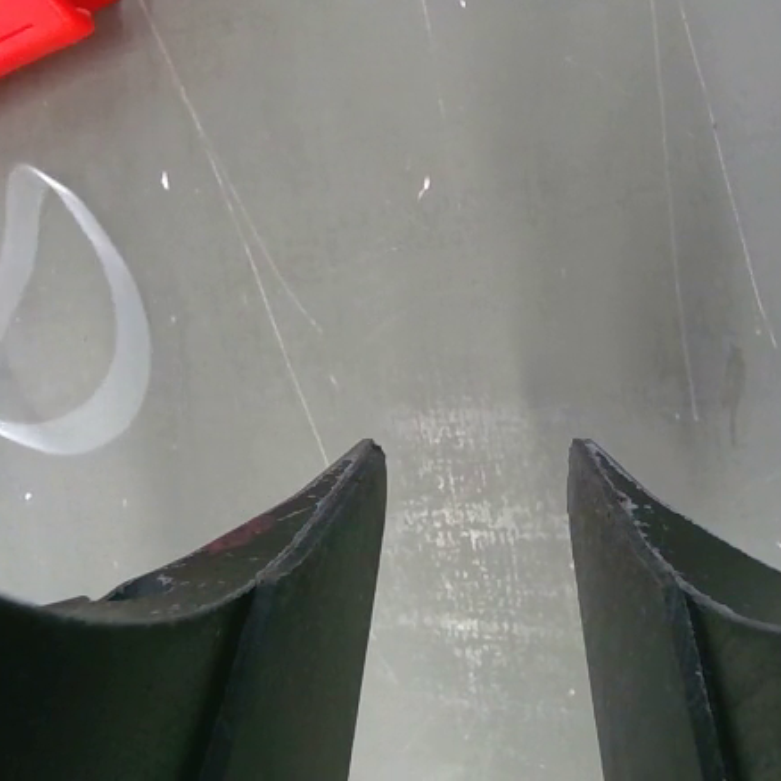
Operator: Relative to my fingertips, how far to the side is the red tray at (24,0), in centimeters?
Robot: left by 15.2
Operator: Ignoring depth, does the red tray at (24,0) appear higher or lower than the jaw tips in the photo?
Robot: higher
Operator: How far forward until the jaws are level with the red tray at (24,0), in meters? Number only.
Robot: 0.159
